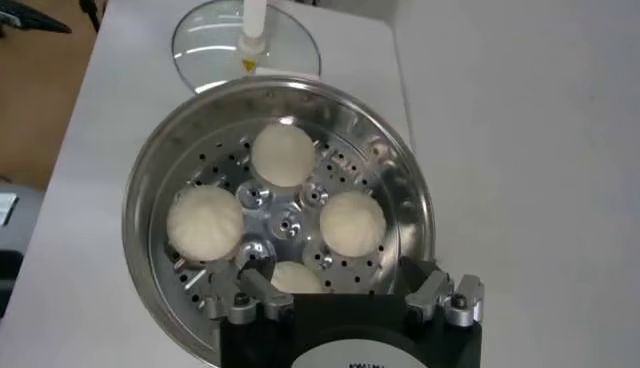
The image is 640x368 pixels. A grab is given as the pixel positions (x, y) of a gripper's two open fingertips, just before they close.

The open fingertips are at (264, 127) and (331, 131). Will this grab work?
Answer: No

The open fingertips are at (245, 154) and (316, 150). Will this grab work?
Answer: Yes

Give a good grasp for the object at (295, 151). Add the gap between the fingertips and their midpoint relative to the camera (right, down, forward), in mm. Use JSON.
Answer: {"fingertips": [[247, 148], [319, 169]], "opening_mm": 90, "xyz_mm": [-48, -31, 395]}

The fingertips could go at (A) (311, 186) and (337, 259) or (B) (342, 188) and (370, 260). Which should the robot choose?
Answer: B

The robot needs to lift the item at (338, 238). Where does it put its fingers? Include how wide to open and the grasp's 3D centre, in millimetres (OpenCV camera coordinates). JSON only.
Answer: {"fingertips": [[324, 196], [378, 254]], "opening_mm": 90, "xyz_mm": [31, 45, 376]}

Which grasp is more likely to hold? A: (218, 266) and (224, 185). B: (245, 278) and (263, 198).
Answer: A

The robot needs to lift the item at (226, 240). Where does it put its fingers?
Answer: [[194, 267], [221, 186]]

